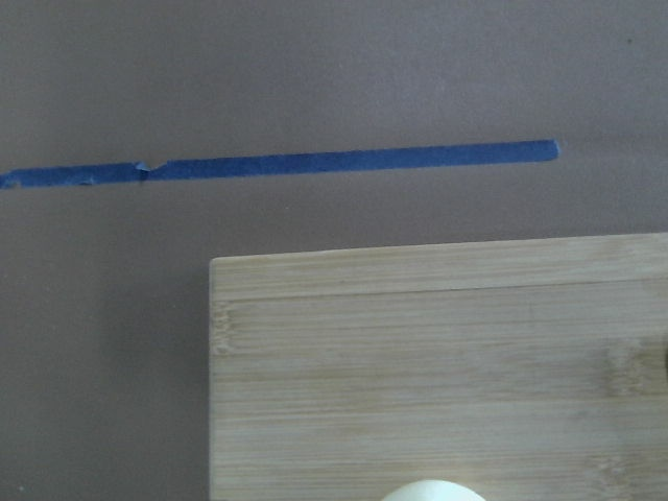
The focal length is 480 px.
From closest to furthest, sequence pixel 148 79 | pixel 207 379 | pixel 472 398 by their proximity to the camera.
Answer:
pixel 472 398 → pixel 207 379 → pixel 148 79

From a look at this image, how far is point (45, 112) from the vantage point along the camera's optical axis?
0.246 m

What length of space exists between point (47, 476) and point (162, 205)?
136mm

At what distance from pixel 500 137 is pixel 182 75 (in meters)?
0.160

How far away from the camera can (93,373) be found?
22.6 centimetres

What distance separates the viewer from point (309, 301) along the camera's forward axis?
0.207 meters

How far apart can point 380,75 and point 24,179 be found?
0.185m

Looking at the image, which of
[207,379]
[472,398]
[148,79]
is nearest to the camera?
[472,398]

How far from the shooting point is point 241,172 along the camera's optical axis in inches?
9.25

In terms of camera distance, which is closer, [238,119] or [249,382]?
[249,382]

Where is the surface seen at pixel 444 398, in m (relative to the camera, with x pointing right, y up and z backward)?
(0.045, -0.061, -0.198)

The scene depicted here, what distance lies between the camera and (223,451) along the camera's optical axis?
7.89 inches

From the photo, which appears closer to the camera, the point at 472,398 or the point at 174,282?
the point at 472,398

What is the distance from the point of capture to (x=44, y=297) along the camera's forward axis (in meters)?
0.233

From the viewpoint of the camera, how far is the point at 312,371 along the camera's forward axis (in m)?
0.202

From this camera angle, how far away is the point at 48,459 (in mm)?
222

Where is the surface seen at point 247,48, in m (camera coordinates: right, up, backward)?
(-0.044, 0.101, -0.244)

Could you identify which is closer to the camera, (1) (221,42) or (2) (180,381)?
(2) (180,381)

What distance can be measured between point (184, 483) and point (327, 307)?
103mm

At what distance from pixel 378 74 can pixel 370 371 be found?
0.465 feet

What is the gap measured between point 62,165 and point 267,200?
0.106 meters

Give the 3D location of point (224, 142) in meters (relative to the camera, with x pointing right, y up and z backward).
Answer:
(-0.054, 0.052, -0.238)

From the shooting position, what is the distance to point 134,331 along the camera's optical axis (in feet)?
0.747
